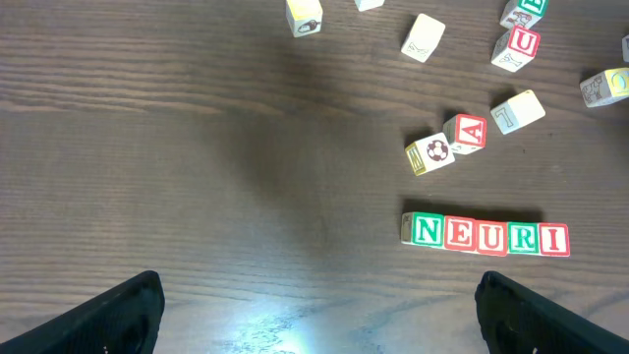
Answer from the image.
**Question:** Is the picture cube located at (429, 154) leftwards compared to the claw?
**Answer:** no

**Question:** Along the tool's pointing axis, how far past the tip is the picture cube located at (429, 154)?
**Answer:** 20.7cm

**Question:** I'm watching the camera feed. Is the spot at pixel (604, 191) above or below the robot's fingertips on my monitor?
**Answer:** above

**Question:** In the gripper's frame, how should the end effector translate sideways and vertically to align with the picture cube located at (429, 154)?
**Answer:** right 10.6cm, down 4.0cm

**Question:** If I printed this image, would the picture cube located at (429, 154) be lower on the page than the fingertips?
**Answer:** no

